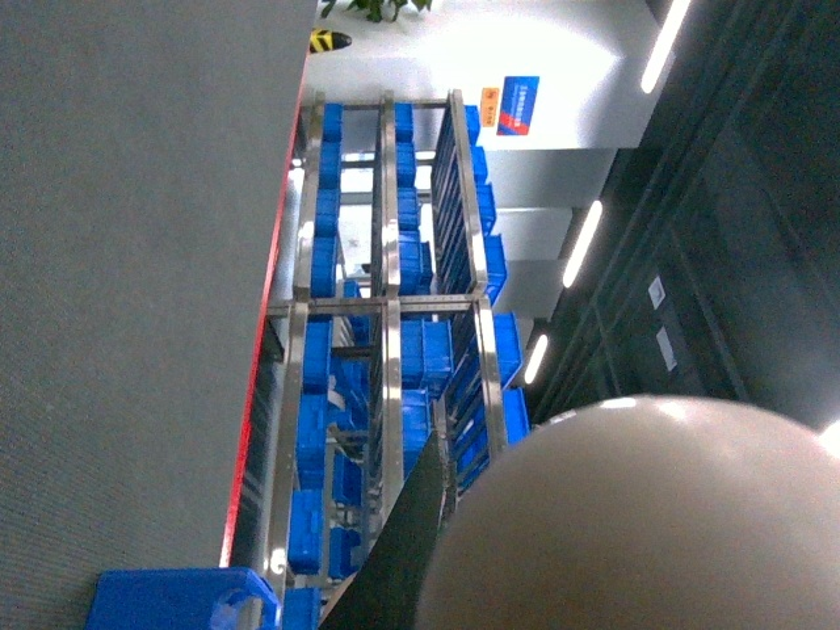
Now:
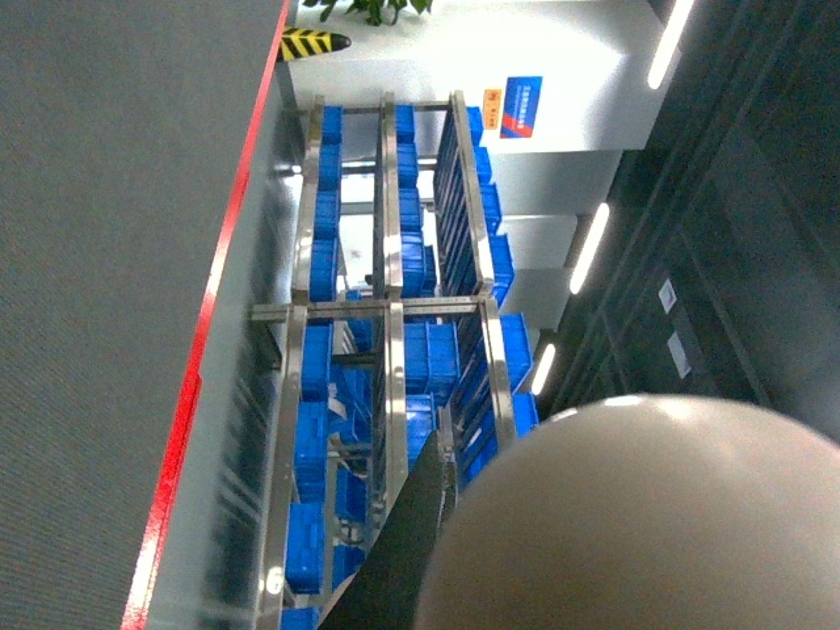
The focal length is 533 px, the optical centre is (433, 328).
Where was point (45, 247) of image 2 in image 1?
[175, 358]
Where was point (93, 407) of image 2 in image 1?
[199, 456]
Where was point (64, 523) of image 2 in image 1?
[188, 533]
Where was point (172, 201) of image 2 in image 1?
[234, 292]
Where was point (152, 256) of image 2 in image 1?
[224, 339]
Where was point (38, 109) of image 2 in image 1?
[169, 268]
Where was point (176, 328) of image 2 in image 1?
[238, 387]
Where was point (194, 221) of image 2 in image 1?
[246, 300]
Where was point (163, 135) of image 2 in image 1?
[228, 244]
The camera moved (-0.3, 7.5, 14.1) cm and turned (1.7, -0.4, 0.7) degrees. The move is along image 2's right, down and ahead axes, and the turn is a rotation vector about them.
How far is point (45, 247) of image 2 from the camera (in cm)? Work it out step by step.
In image 1: (175, 358)
Lens distortion: small
Corrected for the turn = (175, 358) rotated by (-1.7, 0.4, -0.7) degrees = (179, 377)
Disparity in x = 179 - 45 = 134 px
Pixels from centre = 179 - 433 = -254 px
Depth = (focal length * move right - pixels from centre * move ahead) / disparity = (533 * (-0.3) - (-254) * 14.1) / 134 = (-159.9 - (-3581.4)) / 134 = 3421.5 / 134 = 25.5 cm
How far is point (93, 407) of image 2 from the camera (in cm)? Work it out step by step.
In image 1: (199, 456)
Lens distortion: small
Corrected for the turn = (199, 456) rotated by (-1.7, 0.4, -0.7) degrees = (203, 475)
Disparity in x = 203 - 93 = 110 px
Pixels from centre = 203 - 433 = -230 px
Depth = (focal length * move right - pixels from centre * move ahead) / disparity = (533 * (-0.3) - (-230) * 14.1) / 110 = (-159.9 - (-3243)) / 110 = 3083.1 / 110 = 28.0 cm
